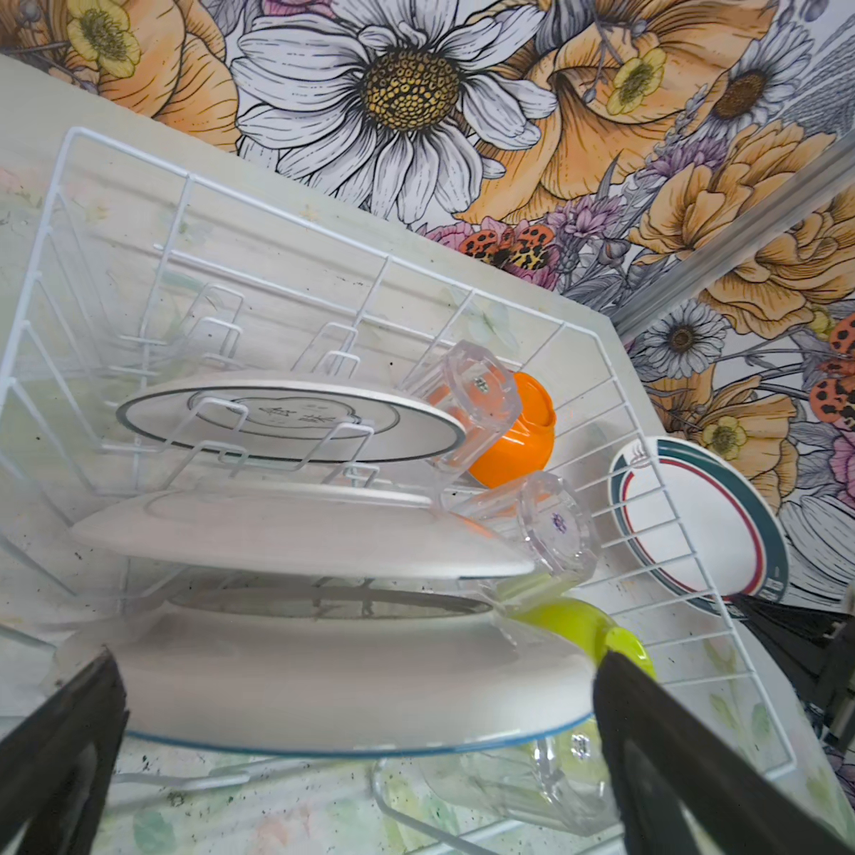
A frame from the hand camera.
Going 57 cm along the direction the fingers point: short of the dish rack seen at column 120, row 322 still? Nope.
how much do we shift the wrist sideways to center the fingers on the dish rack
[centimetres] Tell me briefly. Approximately 17 cm left.
